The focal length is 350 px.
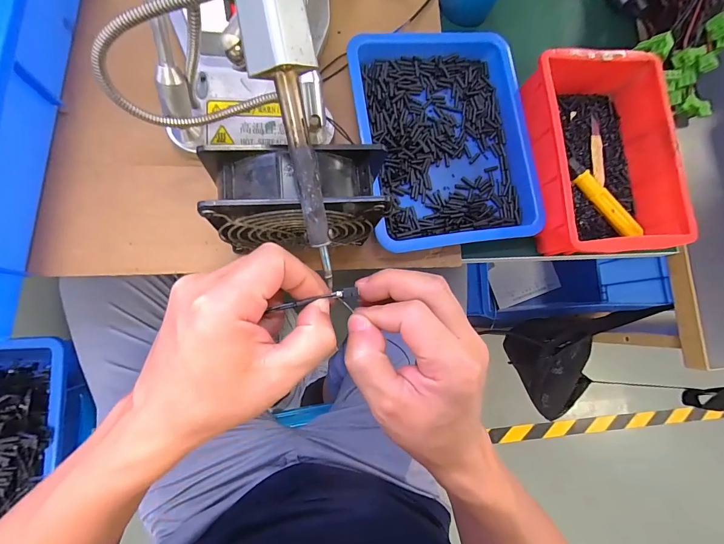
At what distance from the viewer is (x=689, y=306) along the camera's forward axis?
39.2cm

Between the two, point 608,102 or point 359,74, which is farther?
point 608,102

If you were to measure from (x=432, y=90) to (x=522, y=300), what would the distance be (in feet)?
2.838

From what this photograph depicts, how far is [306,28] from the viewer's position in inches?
6.92

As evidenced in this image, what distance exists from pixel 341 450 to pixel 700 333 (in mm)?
432

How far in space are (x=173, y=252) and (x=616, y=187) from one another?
1.517ft

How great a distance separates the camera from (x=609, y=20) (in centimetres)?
41.9

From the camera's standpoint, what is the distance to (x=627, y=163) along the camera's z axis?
383 mm

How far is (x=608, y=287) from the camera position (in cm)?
108.1

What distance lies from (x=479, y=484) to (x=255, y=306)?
0.616ft

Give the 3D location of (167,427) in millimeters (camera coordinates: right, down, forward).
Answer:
(-102, 81, 185)

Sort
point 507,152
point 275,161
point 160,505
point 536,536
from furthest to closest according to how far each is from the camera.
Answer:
1. point 160,505
2. point 507,152
3. point 536,536
4. point 275,161

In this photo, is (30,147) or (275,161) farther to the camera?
(30,147)

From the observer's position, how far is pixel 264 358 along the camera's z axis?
7.43 inches

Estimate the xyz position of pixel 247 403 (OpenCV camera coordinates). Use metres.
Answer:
(-0.060, 0.068, 0.183)

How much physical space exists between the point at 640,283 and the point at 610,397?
0.431 meters

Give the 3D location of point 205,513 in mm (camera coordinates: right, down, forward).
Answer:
(-179, 276, 402)

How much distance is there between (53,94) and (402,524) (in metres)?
0.510

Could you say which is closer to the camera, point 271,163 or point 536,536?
point 271,163

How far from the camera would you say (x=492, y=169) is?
0.369 metres

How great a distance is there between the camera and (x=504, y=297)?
1.061m

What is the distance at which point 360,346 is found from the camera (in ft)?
0.710

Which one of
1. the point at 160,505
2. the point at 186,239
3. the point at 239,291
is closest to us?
the point at 239,291
